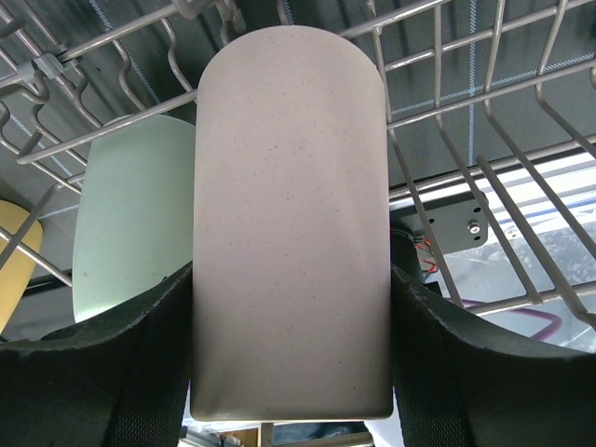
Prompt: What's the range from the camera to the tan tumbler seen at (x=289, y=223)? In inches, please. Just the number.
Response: 4.1

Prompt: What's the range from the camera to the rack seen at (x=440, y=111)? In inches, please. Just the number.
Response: 8.5

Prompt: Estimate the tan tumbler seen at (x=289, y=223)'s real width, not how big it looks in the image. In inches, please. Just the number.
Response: 2.6

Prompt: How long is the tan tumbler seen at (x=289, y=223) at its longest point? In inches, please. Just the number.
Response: 4.8

